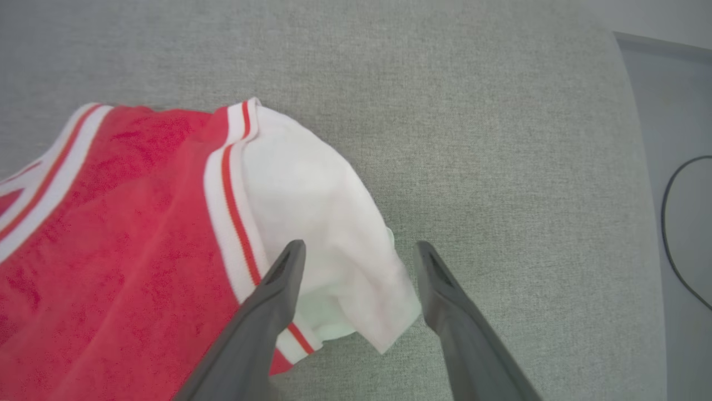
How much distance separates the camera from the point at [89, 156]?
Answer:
12.6 cm
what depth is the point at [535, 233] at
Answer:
17.0 cm
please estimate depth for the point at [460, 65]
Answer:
18.3 cm
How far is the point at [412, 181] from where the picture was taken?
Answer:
16.3 cm
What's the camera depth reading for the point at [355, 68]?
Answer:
17.3 cm
